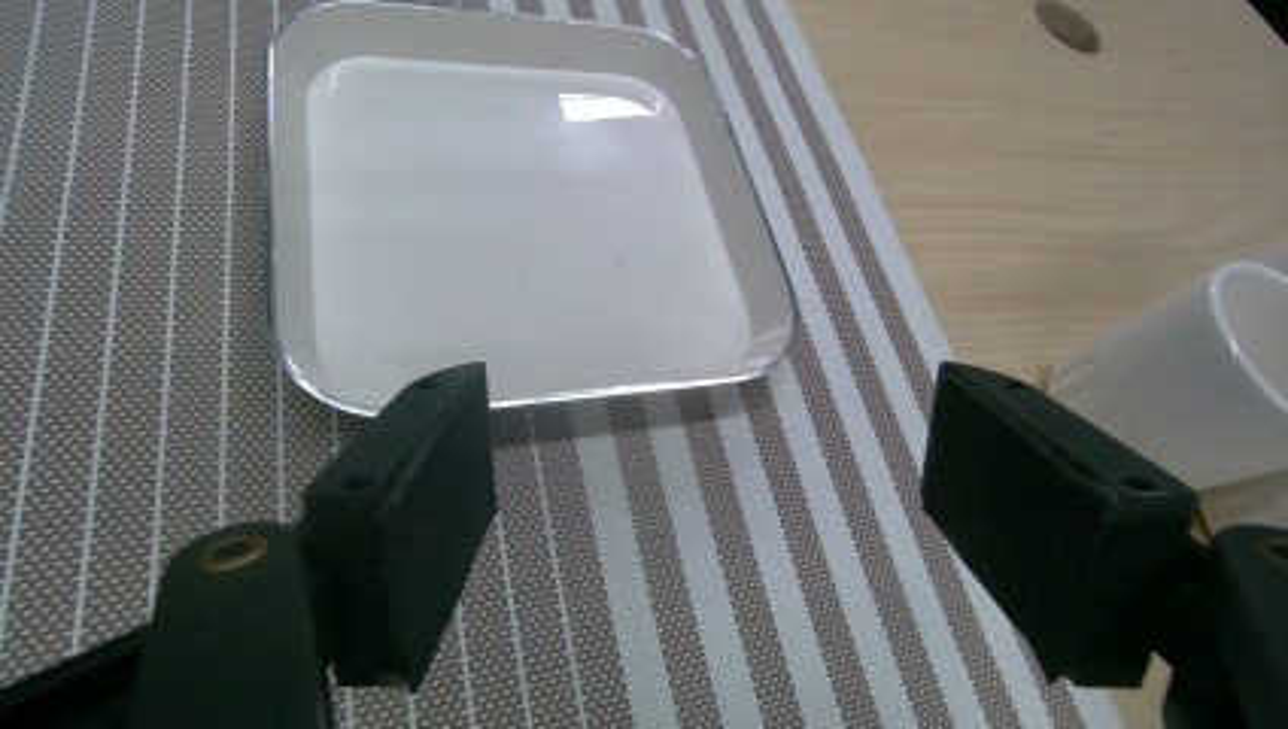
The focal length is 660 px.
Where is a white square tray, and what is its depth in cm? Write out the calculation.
Location: (520, 214)
Edges: (274, 209), (751, 190)
Apparent span = sqrt((751 - 274)**2 + (209 - 190)**2) = 477 px
True span ~ 15.3 cm
Distance from the camera = focal length * true span / apparent span = 660 * 15.3 / 477 = 21.2 cm
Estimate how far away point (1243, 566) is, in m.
0.061
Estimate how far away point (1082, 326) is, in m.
0.280
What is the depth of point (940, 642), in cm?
19.5
